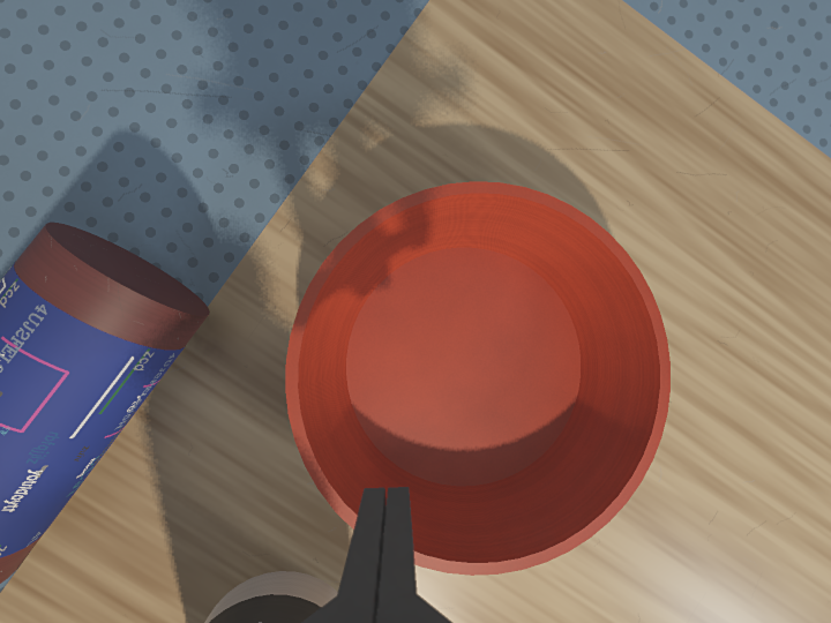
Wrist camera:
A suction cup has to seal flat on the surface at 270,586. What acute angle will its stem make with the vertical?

90 deg

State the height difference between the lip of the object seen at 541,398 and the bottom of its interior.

1.3 inches

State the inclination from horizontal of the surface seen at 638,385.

70 deg

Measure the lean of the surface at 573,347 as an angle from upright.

89 deg

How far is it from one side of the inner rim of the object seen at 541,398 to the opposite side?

5.3 inches

